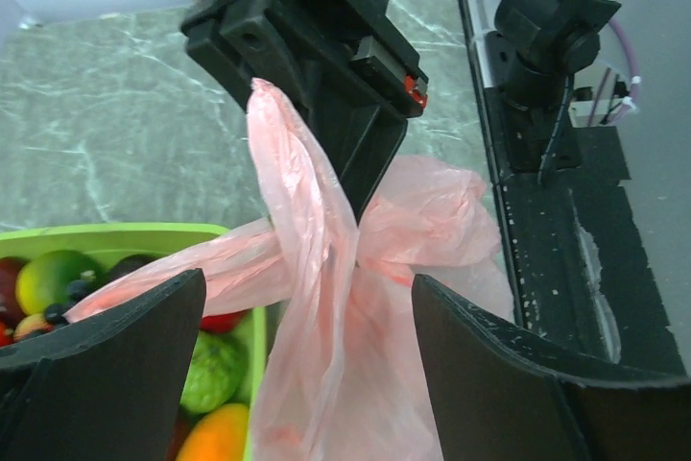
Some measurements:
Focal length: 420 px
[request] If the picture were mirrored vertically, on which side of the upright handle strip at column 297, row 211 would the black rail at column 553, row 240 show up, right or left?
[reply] right
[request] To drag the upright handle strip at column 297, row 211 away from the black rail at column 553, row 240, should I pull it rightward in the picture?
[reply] no
